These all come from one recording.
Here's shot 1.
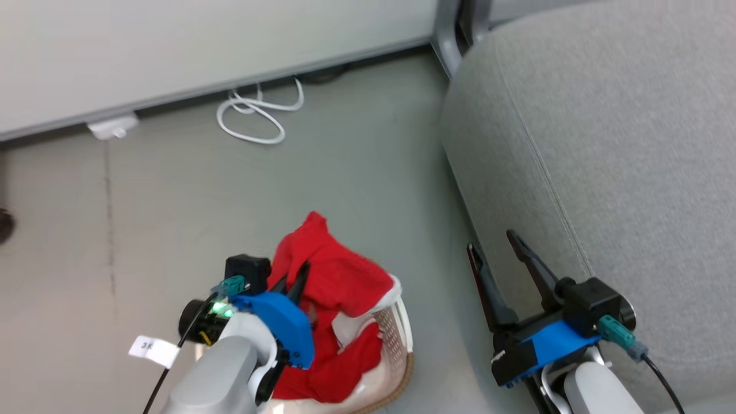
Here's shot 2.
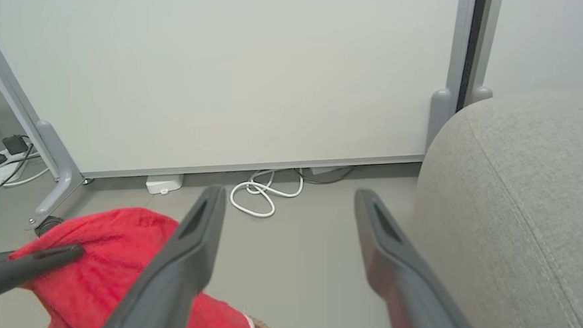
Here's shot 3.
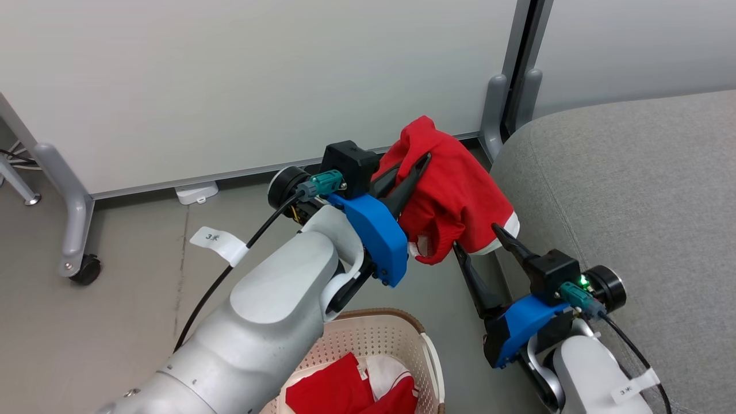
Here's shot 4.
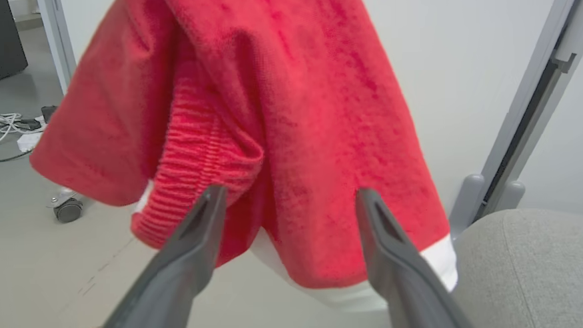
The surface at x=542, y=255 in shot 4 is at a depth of 33.6 cm.
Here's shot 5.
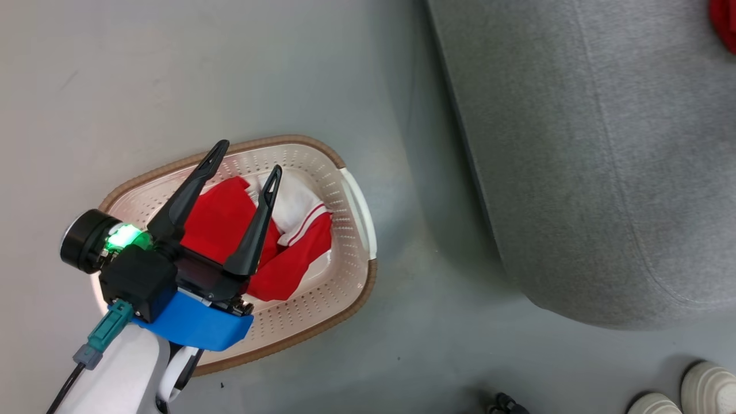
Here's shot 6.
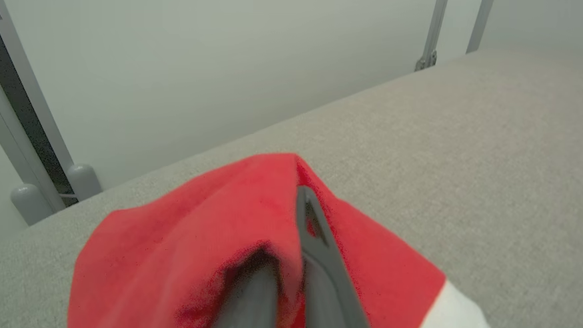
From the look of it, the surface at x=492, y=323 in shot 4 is 30.5 cm from the camera.
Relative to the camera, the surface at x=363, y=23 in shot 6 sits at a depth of 80.9 cm.
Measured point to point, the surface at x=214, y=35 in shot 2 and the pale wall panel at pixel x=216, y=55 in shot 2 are 3.9 cm apart.
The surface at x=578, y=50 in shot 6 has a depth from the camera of 77.8 cm.
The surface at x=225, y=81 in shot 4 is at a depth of 9.5 cm.
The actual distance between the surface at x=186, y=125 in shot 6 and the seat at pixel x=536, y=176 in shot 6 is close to 53.5 cm.
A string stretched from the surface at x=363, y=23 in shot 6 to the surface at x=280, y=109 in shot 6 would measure 30.4 cm.
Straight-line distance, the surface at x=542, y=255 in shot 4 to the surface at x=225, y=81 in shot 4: 39.6 cm.
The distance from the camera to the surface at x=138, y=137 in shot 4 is 11.2 cm.
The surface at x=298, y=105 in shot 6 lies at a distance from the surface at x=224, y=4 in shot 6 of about 29.2 cm.
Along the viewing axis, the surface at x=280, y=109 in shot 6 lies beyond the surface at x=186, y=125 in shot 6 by 14.3 cm.
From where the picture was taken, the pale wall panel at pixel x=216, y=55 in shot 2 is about 67.4 cm away.
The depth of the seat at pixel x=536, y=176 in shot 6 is 28.9 cm.
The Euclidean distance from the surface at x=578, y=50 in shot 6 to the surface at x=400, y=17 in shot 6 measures 44.3 cm.
